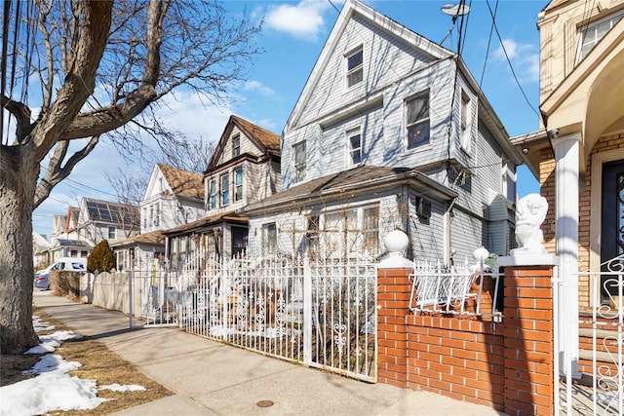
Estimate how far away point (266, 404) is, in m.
3.670
